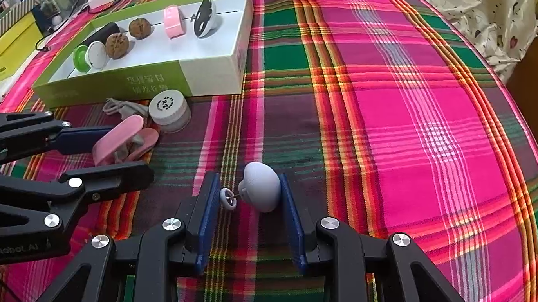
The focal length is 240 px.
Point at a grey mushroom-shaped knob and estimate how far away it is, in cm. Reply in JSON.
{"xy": [262, 192], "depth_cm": 10.5}
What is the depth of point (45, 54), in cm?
34.2
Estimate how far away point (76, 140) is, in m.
0.131
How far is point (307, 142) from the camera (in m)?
0.142
